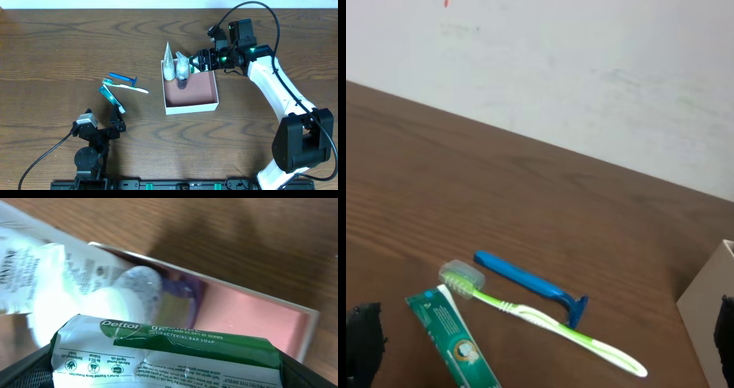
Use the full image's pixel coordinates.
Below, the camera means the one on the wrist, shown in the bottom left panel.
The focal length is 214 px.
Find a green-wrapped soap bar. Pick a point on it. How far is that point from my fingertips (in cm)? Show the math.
Where the fingertips would meet: at (159, 361), depth: about 9.5 cm
Green-wrapped soap bar: at (169, 356), depth: about 7.3 cm
Ahead = object depth - fingertip depth = 7.3 - 9.5 = -2.2 cm
Right of the fingertips: about 0.3 cm
Down from the fingertips: about -0.9 cm
Total distance = sqrt(ahead^2 + right^2 + down^2) = sqrt((-2.2)^2 + 0.3^2 + (-0.9)^2) = 2.4 cm
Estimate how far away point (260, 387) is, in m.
0.07
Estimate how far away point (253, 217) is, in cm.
22.6
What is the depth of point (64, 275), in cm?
14.3
